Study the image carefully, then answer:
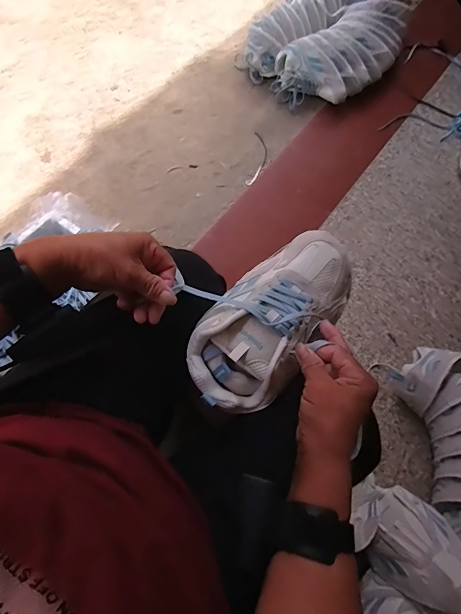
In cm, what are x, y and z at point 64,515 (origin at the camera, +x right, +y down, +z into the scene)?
(-10.4, 13.1, 23.3)

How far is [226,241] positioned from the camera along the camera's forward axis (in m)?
0.942

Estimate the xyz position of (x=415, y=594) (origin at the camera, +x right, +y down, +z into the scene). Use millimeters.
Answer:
(302, 470, 640)

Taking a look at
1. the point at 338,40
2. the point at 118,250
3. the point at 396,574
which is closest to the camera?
the point at 118,250

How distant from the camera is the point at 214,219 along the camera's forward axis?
3.185 feet

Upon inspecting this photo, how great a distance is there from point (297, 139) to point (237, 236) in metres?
0.361

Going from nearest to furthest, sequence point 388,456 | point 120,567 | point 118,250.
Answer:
point 120,567 < point 118,250 < point 388,456

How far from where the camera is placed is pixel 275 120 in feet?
3.612

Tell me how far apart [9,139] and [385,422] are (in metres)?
1.263

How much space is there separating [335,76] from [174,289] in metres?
0.970

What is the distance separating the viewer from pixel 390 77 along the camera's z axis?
1.162 meters

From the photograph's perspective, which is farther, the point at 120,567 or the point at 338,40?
the point at 338,40

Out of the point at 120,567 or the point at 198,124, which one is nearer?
the point at 120,567

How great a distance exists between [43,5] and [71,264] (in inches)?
57.74

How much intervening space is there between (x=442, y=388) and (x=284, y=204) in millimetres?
557

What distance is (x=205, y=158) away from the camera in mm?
1050

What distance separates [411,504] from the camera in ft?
2.332

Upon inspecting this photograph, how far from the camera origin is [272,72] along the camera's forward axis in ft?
3.671

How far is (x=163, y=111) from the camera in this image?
1.108 m

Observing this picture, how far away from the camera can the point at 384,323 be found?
93.3 cm

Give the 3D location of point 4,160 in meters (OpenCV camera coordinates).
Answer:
(-0.652, -0.423, 1.041)

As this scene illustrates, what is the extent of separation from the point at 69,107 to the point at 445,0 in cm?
127.1

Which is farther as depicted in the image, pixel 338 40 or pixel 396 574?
pixel 338 40
